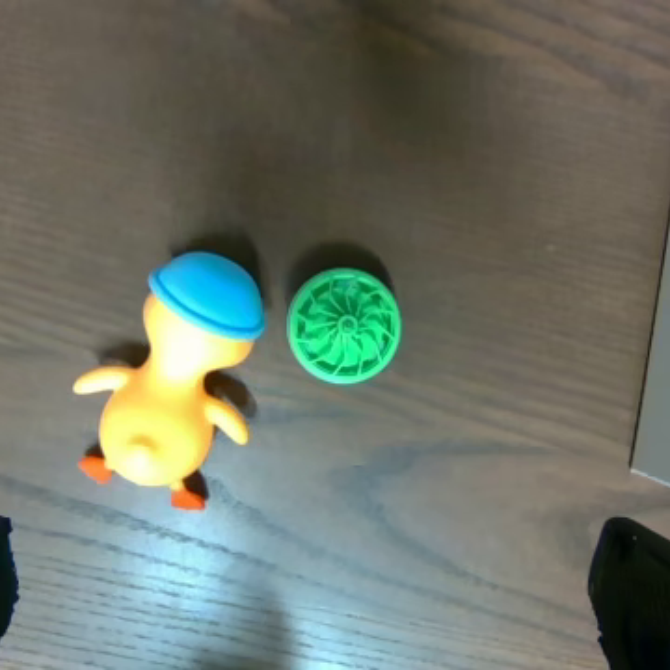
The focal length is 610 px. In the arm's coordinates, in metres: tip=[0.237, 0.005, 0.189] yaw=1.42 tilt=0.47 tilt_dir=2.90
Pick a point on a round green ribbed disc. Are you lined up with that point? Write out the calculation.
Round green ribbed disc: at (347, 317)
Spot straight below the gripper: (272, 410)
Offset right in the picture ~ 0.033 m
Offset up in the picture ~ 0.044 m
Picture right, in the arm's axes = (cos(yaw), sin(yaw)) = (cos(1.42), sin(1.42)) = (0.150, 0.989)
Picture up, in the arm's axes = (-sin(yaw), cos(yaw)) = (-0.989, 0.150)
Move = offset right * picture right + offset up * picture up = 0.033 * (0.150, 0.989) + 0.044 * (-0.989, 0.150) = (-0.039, 0.039) m
Goal = tip + move = (0.237, 0.005) + (-0.039, 0.039) = (0.198, 0.044) m
Distance to move = sqrt((-0.039)**2 + 0.039**2) = 0.055 m
Lined up (within 0.02 m)? 0.055 >= 0.02, so no
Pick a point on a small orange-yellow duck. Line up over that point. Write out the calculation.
Small orange-yellow duck: at (164, 417)
Spot straight below the gripper: (272, 410)
Offset right in the picture ~ -0.046 m
Offset up in the picture ~ 0.001 m
Picture right, in the arm's axes = (cos(yaw), sin(yaw)) = (cos(1.42), sin(1.42)) = (0.150, 0.989)
Picture up, in the arm's axes = (-sin(yaw), cos(yaw)) = (-0.989, 0.150)
Move = offset right * picture right + offset up * picture up = -0.046 * (0.150, 0.989) + 0.001 * (-0.989, 0.150) = (-0.008, -0.045) m
Goal = tip + move = (0.237, 0.005) + (-0.008, -0.045) = (0.229, -0.040) m
Distance to move = sqrt((-0.008)**2 + (-0.045)**2) = 0.046 m
Lined up already (within 0.02 m)? 0.046 >= 0.02, so no
